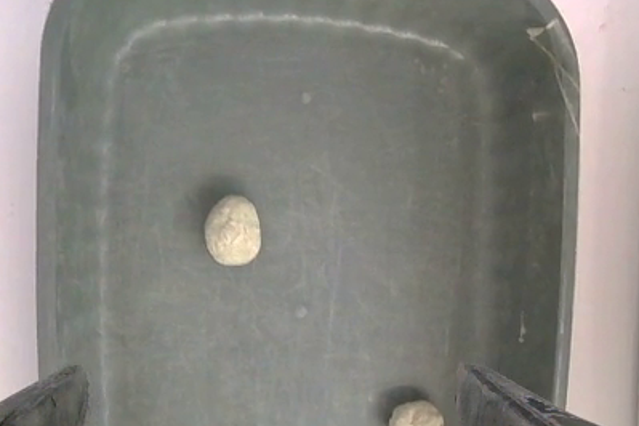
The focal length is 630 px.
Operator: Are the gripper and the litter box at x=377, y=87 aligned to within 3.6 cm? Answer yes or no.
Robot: No
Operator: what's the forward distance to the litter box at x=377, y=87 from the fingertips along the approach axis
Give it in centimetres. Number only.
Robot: 23.4
